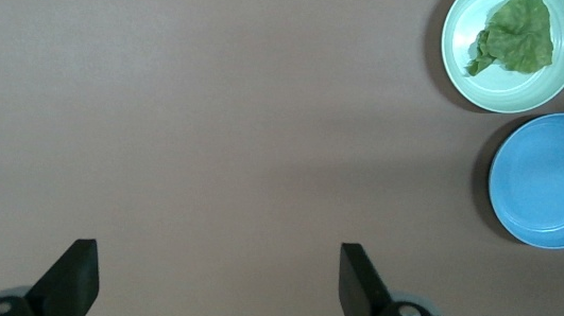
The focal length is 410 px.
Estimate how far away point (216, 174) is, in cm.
59.2
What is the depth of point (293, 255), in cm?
60.4
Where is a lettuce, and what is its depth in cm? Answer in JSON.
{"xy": [514, 38], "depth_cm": 56.8}
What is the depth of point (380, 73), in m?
0.587
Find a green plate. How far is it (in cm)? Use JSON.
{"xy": [502, 91], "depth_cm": 58.4}
